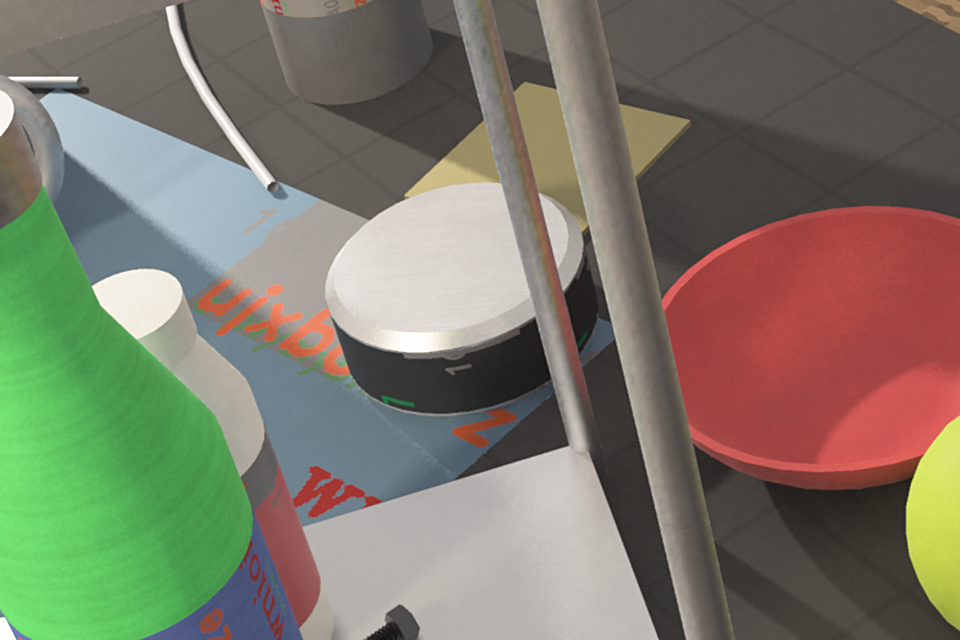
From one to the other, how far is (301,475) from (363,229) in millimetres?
88

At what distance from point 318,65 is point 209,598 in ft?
1.347

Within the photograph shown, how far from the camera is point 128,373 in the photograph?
0.477 meters

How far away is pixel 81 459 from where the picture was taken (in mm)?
471

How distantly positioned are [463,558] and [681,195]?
190 mm

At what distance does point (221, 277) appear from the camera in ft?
2.668

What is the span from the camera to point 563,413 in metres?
0.673

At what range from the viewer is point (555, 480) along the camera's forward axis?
673mm

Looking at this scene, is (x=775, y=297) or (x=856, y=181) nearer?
(x=775, y=297)

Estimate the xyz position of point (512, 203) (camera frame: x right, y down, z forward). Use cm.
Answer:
(0.9, -3.2, 62.4)

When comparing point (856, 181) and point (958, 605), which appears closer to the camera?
point (958, 605)

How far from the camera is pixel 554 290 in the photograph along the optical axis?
0.643 meters

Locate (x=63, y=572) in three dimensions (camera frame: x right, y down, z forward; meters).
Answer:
(-0.087, 0.053, 0.478)

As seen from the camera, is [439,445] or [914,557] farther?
[439,445]

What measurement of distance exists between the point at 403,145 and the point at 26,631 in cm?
38.6

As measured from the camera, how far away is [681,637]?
2.078 feet

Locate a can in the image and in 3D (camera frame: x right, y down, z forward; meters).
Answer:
[451,302], at (-0.009, -0.005, 0.715)

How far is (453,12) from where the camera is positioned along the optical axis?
0.920m
